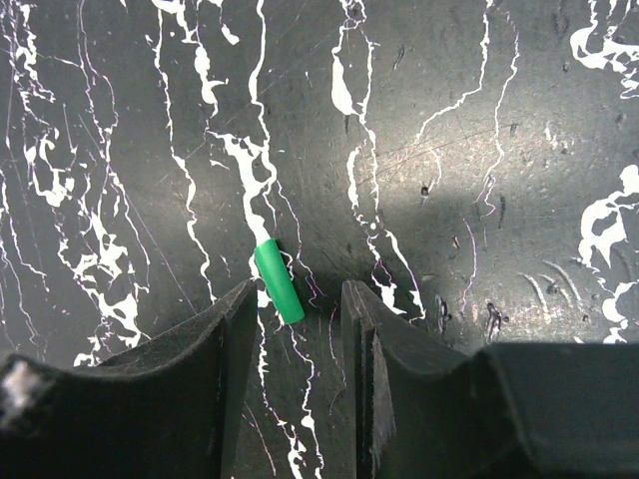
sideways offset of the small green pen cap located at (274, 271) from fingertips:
left 1.3cm
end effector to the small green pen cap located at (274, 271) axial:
2.7cm
